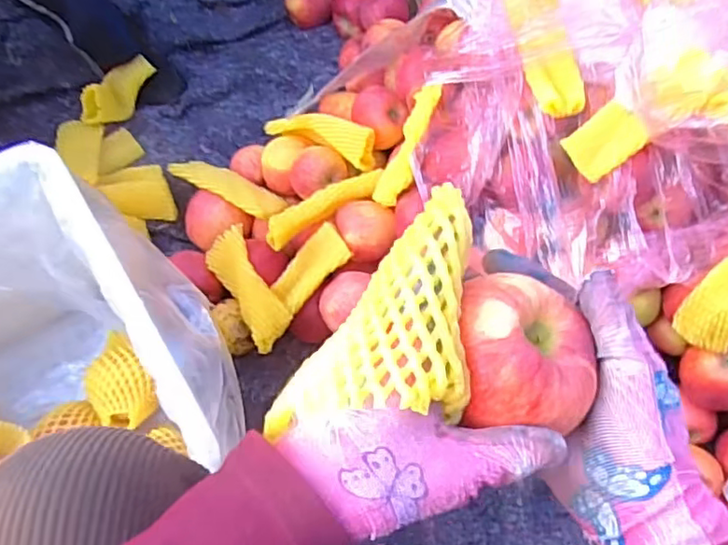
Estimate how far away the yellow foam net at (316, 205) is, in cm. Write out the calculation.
Edges: (265, 239), (382, 171)
Physical size ≈ 15.5 cm
Apparent size = sqrt((382 - 265)^2 + (239 - 171)^2) = 135 px
Focal length ≈ 630 px
Distance from the camera = focal length * physical size / apparent size = 630 * 15.5 / 135 = 72.3 cm
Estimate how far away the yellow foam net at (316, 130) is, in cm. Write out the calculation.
Edges: (266, 123), (375, 166)
Physical size ≈ 14.0 cm
Apparent size = sqrt((375 - 266)^2 + (166 - 123)^2) = 117 px
Distance from the camera = focal length * physical size / apparent size = 630 * 14.0 / 117 = 75.4 cm
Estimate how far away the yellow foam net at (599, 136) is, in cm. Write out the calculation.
Edges: (574, 166), (638, 116)
Physical size ≈ 7.8 cm
Apparent size = sqrt((638 - 574)^2 + (166 - 116)^2) = 81 px
Distance from the camera = focal length * physical size / apparent size = 630 * 7.8 / 81 = 60.7 cm
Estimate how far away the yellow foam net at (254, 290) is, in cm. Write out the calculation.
Edges: (218, 237), (279, 338)
Physical size ≈ 13.5 cm
Apparent size = sqrt((279 - 218)^2 + (338 - 237)^2) = 118 px
Distance from the camera = focal length * physical size / apparent size = 630 * 13.5 / 118 = 72.1 cm
